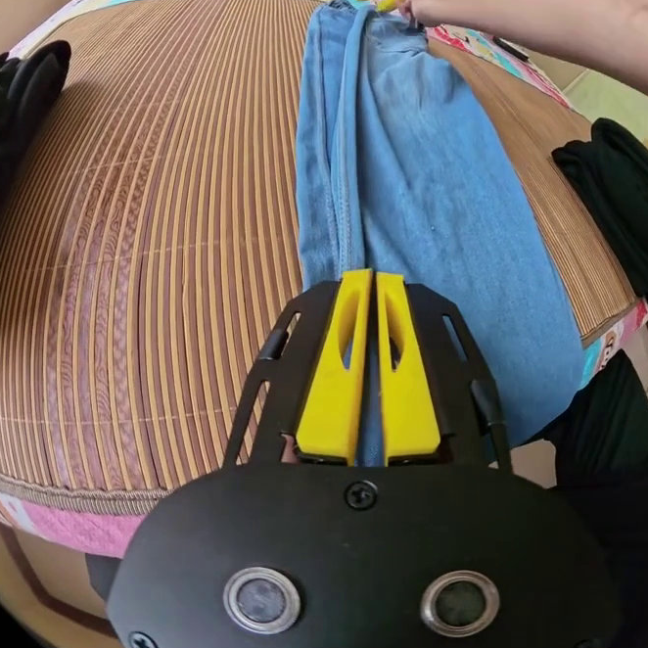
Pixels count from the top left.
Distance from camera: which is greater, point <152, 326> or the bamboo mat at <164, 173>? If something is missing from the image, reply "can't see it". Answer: The bamboo mat at <164, 173>, I'd say.
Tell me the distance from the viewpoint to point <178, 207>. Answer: That's 168 mm.
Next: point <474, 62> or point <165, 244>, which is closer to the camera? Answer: point <165, 244>
